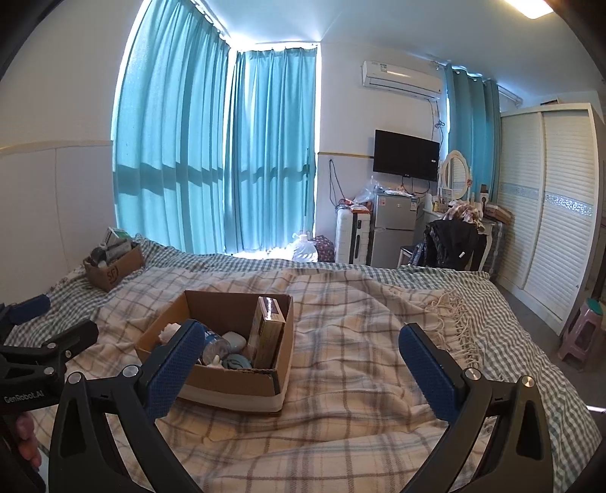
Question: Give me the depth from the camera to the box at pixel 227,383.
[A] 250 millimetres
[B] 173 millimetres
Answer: A

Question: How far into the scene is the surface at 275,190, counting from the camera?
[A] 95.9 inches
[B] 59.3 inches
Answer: A

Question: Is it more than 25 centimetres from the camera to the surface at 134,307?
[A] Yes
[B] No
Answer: A

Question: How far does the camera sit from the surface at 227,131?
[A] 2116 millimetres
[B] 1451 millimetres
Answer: A

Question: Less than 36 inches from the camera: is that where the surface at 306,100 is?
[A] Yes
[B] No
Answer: B

